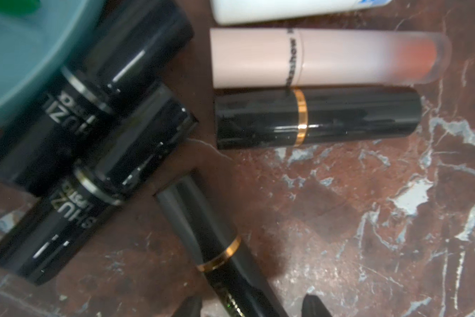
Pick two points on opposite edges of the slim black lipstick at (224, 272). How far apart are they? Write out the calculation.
Physical span: about 1.9 cm
Opposite edges: (208, 284), (252, 254)
Span in the image = sqrt((252 - 208)^2 + (284 - 254)^2) = 53 px
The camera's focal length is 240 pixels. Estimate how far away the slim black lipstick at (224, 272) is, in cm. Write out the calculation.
Depth = focal length * physical span / span in the image = 240 * 1.9 / 53 = 8.6 cm
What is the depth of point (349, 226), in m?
0.114
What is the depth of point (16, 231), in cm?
7.6
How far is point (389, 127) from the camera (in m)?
0.092
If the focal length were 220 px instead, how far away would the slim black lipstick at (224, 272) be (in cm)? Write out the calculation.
Depth = focal length * physical span / span in the image = 220 * 1.9 / 53 = 7.9 cm
